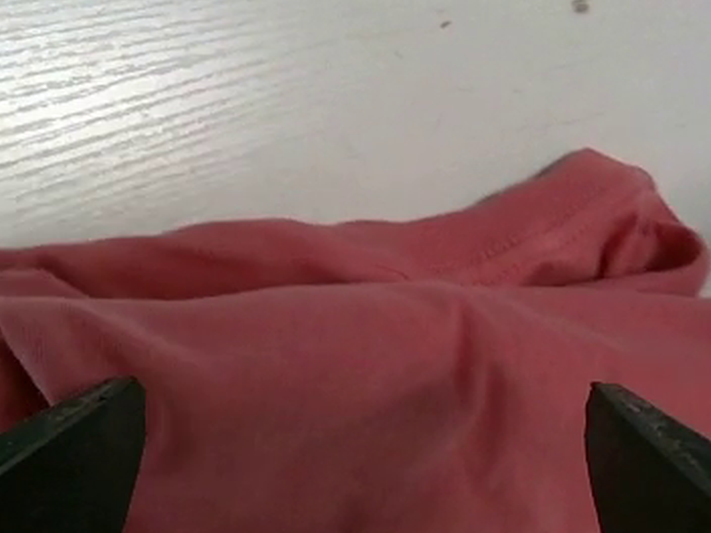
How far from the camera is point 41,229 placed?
8.59 inches

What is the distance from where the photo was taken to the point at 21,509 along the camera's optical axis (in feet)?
0.340

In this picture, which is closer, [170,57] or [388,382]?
[388,382]

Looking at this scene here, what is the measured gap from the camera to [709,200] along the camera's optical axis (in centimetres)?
31.4

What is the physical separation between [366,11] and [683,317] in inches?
5.30

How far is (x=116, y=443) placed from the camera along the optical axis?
5.42 inches

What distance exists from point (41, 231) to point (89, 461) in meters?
0.109

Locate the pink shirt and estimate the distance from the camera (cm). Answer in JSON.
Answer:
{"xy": [384, 505], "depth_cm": 19.8}

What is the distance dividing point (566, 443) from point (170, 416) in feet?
0.346

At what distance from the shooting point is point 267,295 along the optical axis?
0.196 m

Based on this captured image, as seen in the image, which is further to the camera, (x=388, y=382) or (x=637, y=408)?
(x=388, y=382)

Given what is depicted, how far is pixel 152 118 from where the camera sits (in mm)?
228

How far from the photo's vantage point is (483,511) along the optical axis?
0.207 m

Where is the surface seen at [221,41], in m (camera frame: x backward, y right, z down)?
(-0.234, -0.039, -0.065)

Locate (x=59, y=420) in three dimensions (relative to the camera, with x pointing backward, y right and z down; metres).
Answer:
(-0.121, -0.045, 0.023)

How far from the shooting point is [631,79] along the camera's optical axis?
0.965 feet

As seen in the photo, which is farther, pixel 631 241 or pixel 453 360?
pixel 631 241

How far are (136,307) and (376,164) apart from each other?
10.0cm
